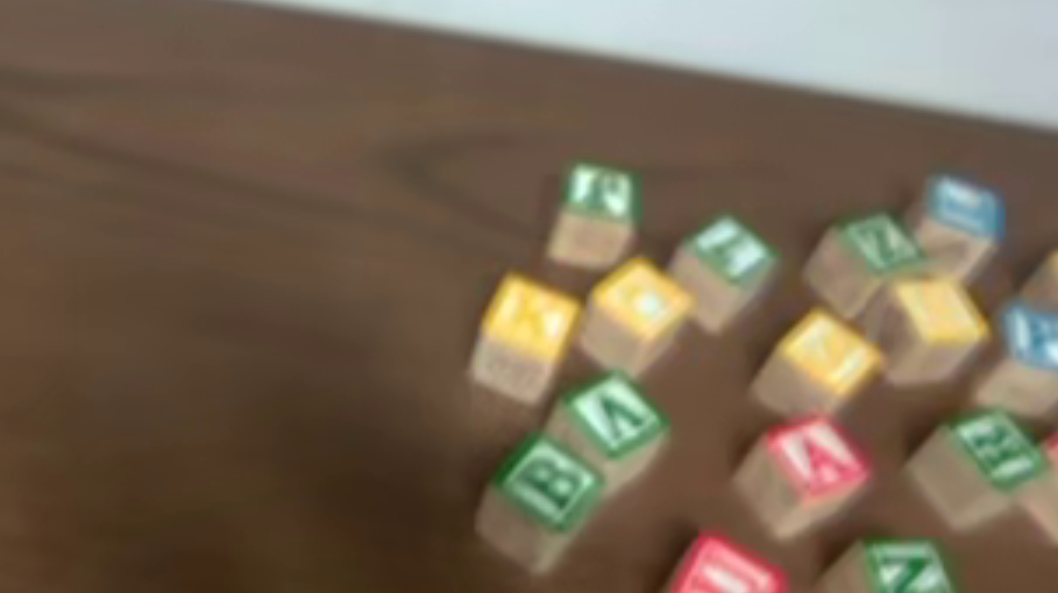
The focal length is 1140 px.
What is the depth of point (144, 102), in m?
0.516
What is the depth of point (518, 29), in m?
0.572
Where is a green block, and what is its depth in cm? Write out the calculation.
Location: (553, 486)
Edges: (515, 456), (589, 515)
Size in pixels = sqrt((589 - 515)^2 + (515 - 456)^2) = 95 px
Real size: about 3.1 cm
Depth = focal length * real size / size in pixels = 1140 * 3.1 / 95 = 37.2 cm
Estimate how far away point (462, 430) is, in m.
0.426
